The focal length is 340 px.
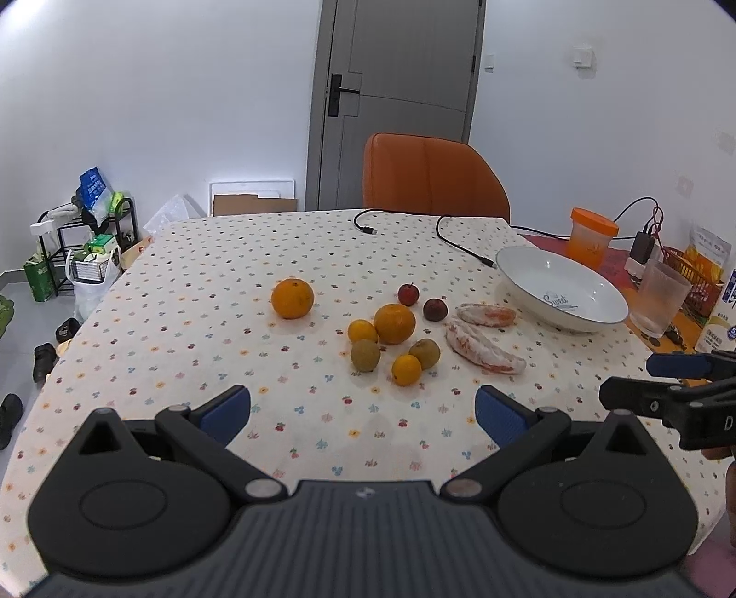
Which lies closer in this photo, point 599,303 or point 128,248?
point 599,303

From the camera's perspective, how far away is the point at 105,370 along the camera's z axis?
0.24m

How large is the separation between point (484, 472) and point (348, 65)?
1856 millimetres

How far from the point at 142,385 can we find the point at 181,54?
1.80 meters

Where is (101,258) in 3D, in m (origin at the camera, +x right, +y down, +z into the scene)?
(-1.270, -0.235, 1.281)

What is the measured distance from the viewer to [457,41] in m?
1.42

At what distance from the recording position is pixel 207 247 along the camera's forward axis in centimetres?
47.0

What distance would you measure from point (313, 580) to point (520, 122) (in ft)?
5.55

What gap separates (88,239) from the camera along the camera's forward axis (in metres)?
1.41

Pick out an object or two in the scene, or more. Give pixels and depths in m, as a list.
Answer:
- tablecloth [193,295]: 0.359 m

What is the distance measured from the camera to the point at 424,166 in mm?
819

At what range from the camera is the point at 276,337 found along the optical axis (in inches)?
12.41

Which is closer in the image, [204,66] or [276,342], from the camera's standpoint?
[276,342]

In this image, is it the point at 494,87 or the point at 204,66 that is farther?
the point at 494,87

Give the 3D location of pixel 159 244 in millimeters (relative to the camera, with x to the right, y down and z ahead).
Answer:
(-324, -98, 466)

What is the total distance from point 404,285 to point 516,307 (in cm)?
15.2

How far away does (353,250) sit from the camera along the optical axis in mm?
491

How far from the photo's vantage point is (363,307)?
0.37 m
